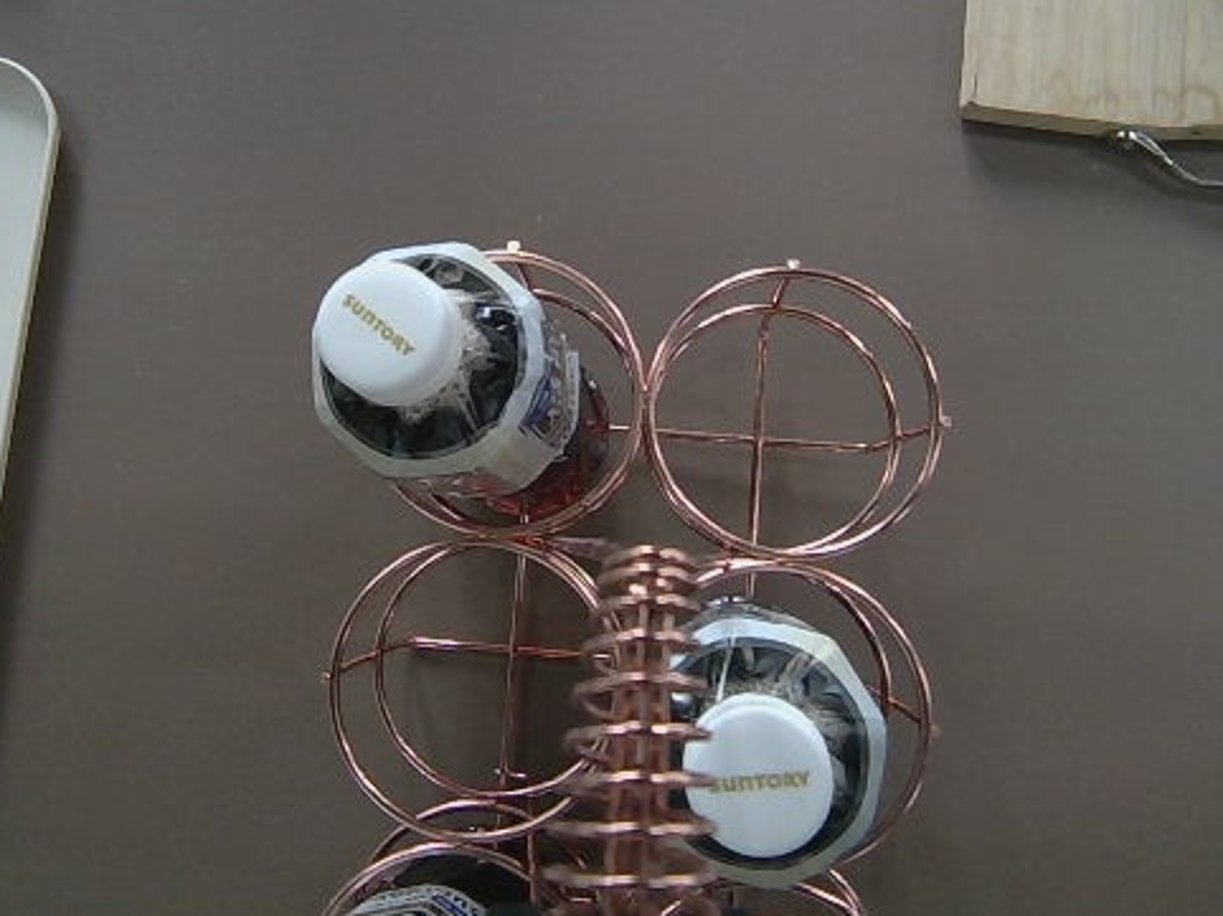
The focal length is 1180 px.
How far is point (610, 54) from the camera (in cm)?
49.9
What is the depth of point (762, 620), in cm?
31.7
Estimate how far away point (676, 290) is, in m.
0.482
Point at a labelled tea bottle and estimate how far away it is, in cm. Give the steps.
Location: (450, 381)
Opposite edges: (376, 471), (542, 304)
Size in the image = √((542 − 376)² + (471 − 304)²) = 235 px
True size ≈ 5.8 cm
Distance from the camera = focal length × true size ÷ size in the image = 1180 × 5.8 ÷ 235 = 29.1 cm
